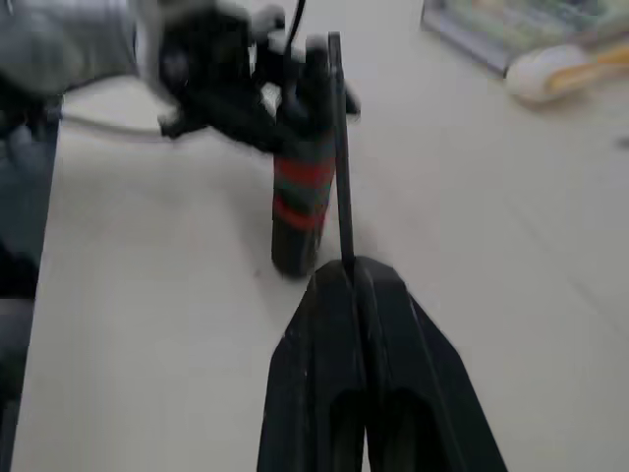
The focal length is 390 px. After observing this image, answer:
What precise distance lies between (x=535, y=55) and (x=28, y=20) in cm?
47.1

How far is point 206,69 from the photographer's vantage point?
0.211 meters

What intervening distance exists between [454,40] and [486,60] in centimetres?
6.3

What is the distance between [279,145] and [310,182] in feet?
0.102

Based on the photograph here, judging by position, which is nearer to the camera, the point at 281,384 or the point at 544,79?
the point at 281,384

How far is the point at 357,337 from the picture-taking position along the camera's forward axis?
65 millimetres

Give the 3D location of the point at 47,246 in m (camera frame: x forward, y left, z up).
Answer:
(0.333, 0.229, -0.011)

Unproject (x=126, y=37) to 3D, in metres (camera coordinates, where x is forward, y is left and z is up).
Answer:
(0.245, 0.118, 0.125)

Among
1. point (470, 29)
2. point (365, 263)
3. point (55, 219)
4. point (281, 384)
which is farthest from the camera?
point (470, 29)

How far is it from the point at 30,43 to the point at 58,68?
0.062ft

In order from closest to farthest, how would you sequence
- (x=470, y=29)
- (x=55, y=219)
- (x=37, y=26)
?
(x=37, y=26)
(x=55, y=219)
(x=470, y=29)

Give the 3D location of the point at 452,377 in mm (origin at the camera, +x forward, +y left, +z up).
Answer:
(61, -22, -23)

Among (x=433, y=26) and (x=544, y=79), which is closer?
(x=544, y=79)

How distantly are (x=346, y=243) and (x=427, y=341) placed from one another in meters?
0.038

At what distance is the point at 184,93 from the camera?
212mm

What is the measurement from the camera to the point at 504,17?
1.666 ft

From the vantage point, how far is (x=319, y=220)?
0.858 ft

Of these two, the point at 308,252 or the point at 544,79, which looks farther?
the point at 544,79

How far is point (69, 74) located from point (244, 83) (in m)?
0.133

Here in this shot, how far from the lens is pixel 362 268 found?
8.1cm

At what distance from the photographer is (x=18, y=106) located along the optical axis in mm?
281

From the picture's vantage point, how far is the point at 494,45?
47.7cm

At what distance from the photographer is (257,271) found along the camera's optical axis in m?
0.307
